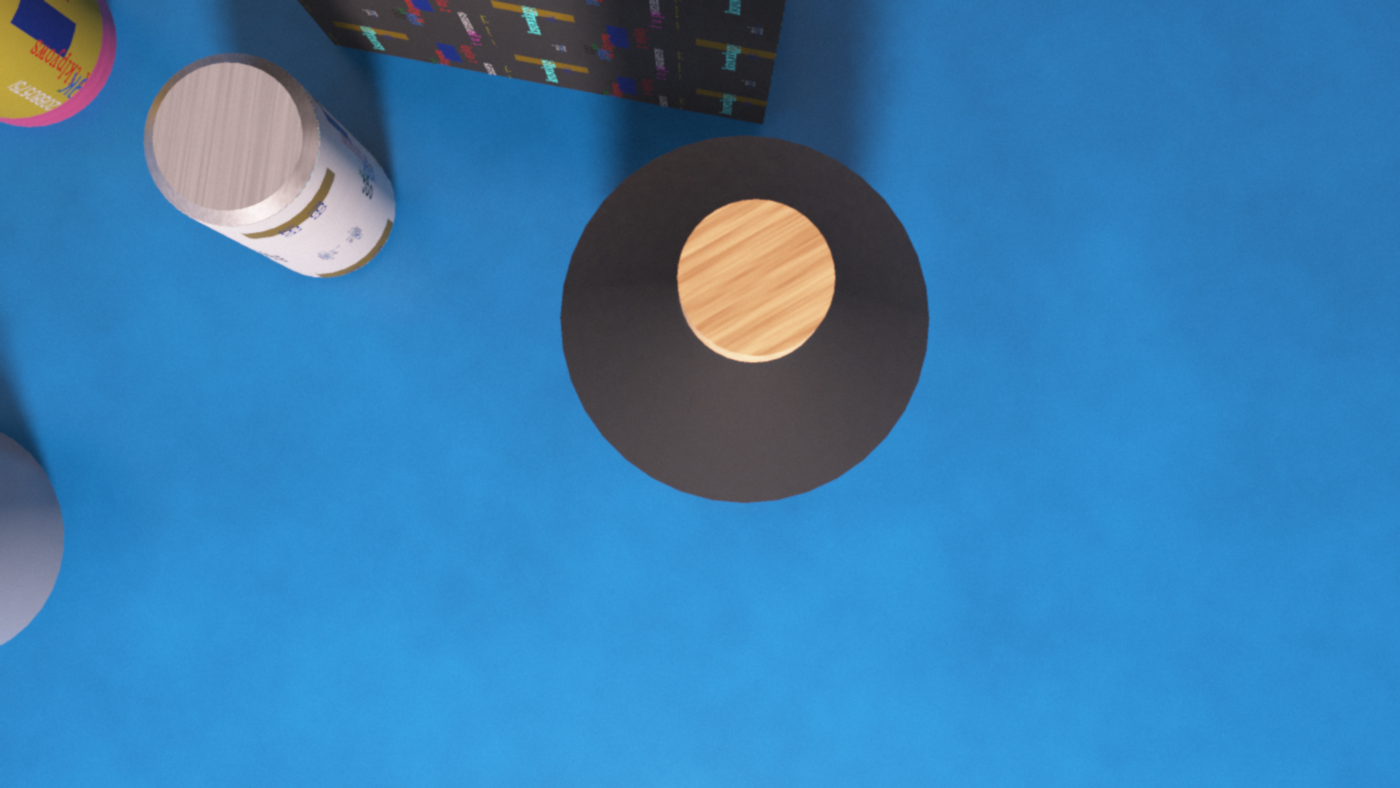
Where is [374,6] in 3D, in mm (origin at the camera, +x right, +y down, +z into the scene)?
(-111, -132, 559)

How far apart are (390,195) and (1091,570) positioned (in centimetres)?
29.9

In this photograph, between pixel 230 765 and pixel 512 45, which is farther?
pixel 230 765

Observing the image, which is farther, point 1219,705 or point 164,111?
point 1219,705

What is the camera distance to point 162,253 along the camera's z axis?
626 millimetres

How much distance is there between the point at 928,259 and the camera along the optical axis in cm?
62.6

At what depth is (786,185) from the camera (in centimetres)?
36.2

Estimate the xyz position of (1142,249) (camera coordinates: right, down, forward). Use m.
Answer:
(0.169, -0.055, 0.626)

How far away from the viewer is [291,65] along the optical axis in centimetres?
63.0

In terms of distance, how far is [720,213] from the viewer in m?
0.314

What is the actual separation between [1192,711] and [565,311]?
0.344 meters

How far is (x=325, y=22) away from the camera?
596 mm

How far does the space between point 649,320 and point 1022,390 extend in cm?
30.5

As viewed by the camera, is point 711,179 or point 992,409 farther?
point 992,409

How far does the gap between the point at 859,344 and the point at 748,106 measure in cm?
26.4

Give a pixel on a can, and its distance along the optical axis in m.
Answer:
(267, 166), 0.493 m

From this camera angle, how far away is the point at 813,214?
0.353 meters

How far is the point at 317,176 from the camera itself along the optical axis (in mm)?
504
